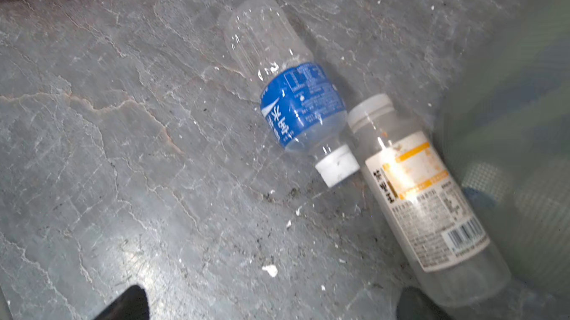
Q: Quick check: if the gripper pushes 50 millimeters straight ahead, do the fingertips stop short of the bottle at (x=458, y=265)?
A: Yes
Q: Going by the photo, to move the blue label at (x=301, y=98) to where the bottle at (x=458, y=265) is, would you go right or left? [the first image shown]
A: Right
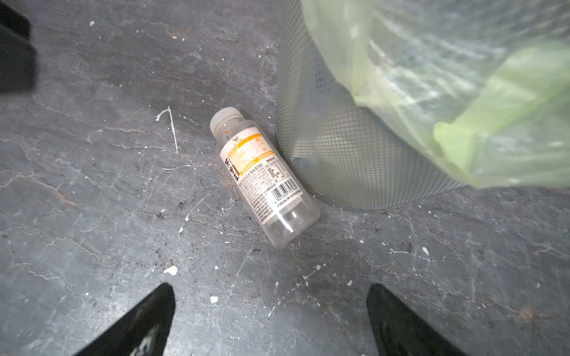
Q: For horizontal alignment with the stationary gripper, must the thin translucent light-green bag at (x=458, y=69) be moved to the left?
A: Yes
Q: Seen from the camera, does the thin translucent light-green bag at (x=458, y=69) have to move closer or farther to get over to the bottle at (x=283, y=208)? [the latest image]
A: Farther
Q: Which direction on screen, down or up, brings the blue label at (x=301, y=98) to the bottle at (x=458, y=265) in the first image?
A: Down
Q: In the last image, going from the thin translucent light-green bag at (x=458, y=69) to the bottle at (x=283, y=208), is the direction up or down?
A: Down
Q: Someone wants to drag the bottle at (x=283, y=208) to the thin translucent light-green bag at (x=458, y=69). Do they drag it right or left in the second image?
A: Right
